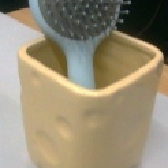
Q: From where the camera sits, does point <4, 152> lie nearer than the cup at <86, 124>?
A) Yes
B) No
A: B
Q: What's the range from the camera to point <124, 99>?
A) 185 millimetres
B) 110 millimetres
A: A
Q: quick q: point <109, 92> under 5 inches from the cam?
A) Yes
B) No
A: B
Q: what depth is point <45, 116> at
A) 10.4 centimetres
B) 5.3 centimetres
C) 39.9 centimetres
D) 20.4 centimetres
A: D
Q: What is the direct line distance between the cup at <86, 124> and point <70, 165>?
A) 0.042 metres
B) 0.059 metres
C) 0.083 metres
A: A
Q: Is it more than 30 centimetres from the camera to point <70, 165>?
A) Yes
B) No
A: B
